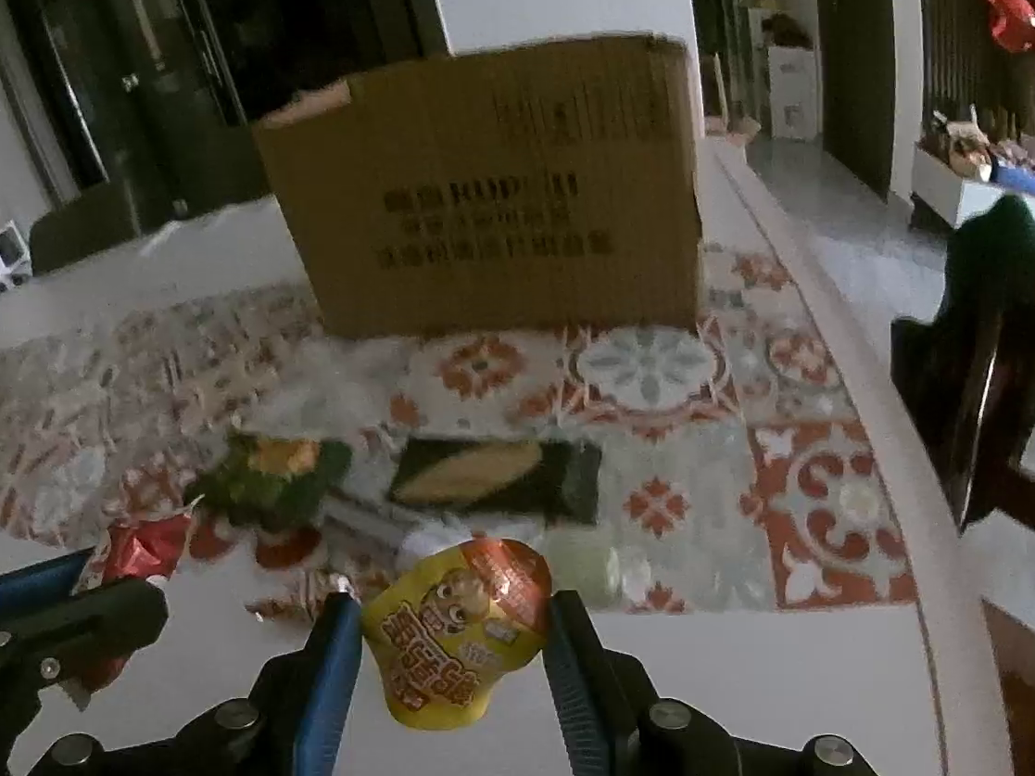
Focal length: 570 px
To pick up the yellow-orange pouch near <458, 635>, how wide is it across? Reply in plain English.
The breadth of the yellow-orange pouch near <458, 635> is about 37 mm.

